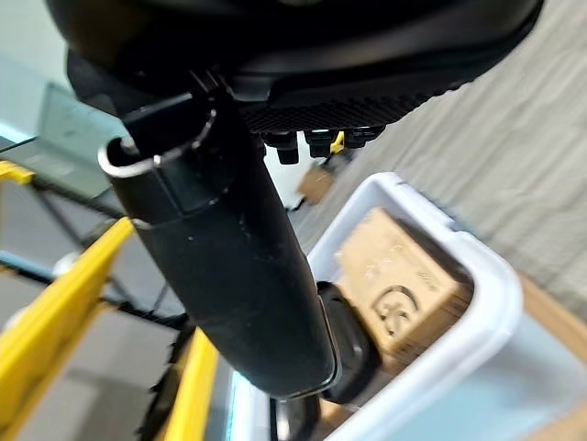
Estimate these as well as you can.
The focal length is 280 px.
What's the distance to the spot at (557,60) from the camera position?
Answer: Around 84.1 centimetres.
I want to know how far the spot at (509,134) is from the camera.
Answer: Around 84.7 centimetres.
Could you tell me how far apart the spot at (509,134) and the spot at (557,60) really are?
Answer: Around 28.3 centimetres.
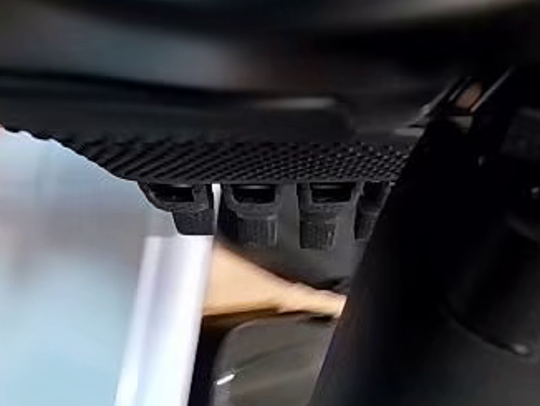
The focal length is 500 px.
What's the distance to the spot at (333,151) from the camera position?
Answer: Around 8.4 centimetres.
I want to know how far the spot at (183,328) is from the camera.
Answer: Around 27.9 centimetres.
Could you tell me how far apart the spot at (237,325) and the spot at (131,95) really are?
Answer: Around 35.3 centimetres.
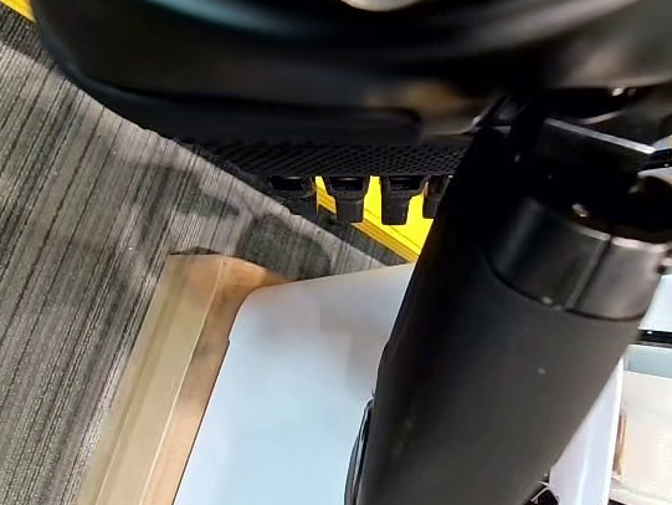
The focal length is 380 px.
What's the distance to the spot at (552,158) from the camera position?
Answer: Around 6.0 centimetres.
I want to know how far the spot at (50,297) is from the camera.
Answer: Around 47.2 centimetres.
Could you tell me how far apart the spot at (50,297) and the spot at (51,259) really are?
Answer: Around 4.4 centimetres.
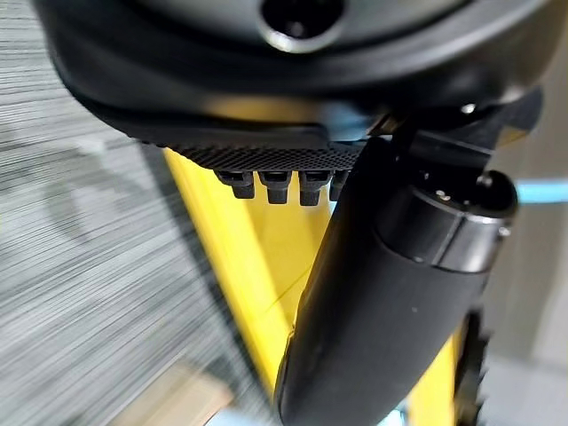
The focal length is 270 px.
What's the distance to the spot at (135,160) from the camera position?
Answer: Around 63.7 centimetres.
I want to know how far the spot at (53,106) is from the camera.
Answer: Around 52.0 centimetres.
Could you tell me how far apart the spot at (135,160) and the spot at (53,106) really are?
Answer: Around 16.8 centimetres.
